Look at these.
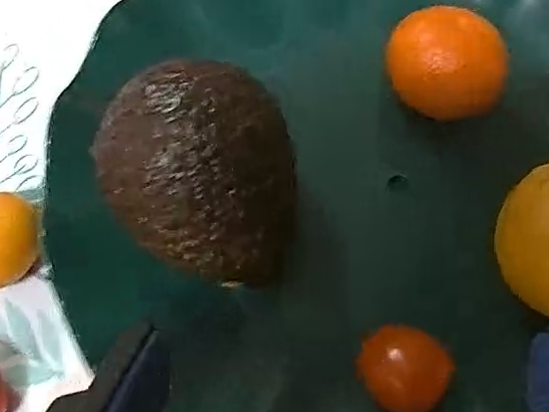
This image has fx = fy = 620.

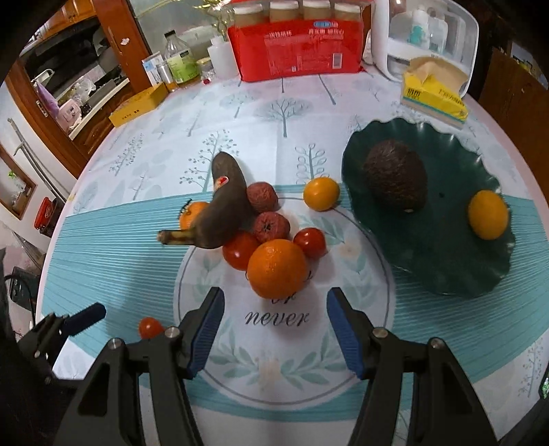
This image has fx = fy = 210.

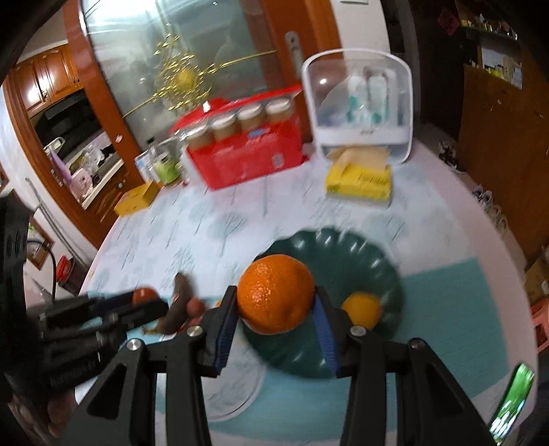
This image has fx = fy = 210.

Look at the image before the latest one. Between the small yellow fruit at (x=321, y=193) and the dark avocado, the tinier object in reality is the small yellow fruit.
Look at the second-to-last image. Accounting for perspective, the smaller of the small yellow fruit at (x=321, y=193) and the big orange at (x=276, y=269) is the small yellow fruit.
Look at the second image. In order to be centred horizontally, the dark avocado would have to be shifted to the left.
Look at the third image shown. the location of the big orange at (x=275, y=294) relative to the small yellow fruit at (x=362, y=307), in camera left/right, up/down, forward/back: 10.5 cm to the left, 5.7 cm up and 12.8 cm back
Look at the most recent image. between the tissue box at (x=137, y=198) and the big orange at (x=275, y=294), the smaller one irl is the big orange.
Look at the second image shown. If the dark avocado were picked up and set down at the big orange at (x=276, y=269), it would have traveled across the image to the left.
